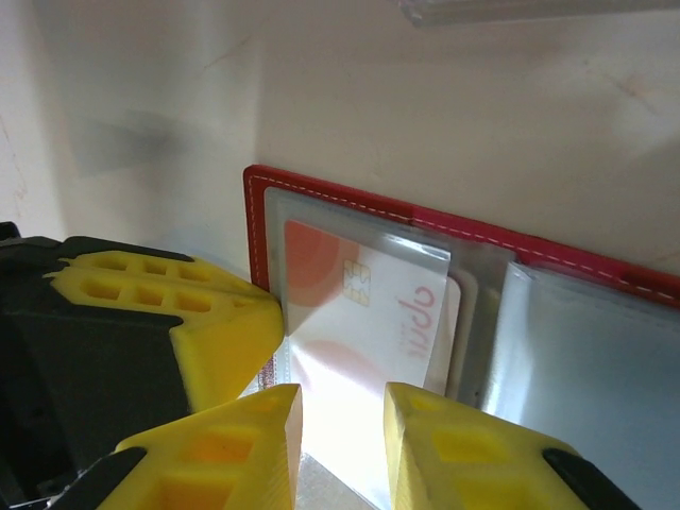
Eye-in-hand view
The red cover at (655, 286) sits 6 centimeters from the gripper's fingertips.
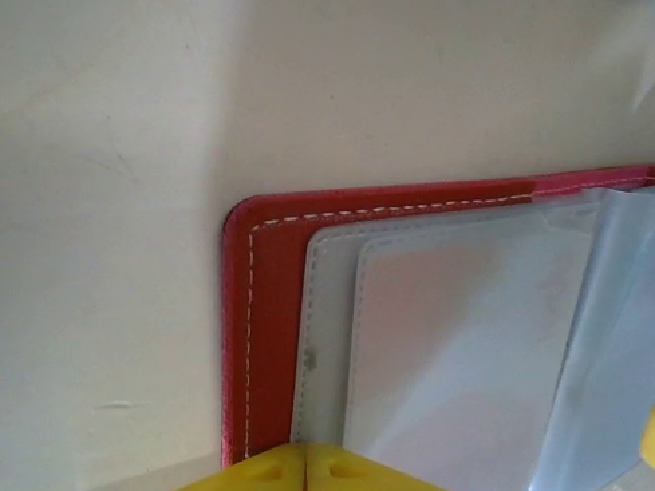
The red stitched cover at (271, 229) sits 5 centimeters from the gripper's fingertips.
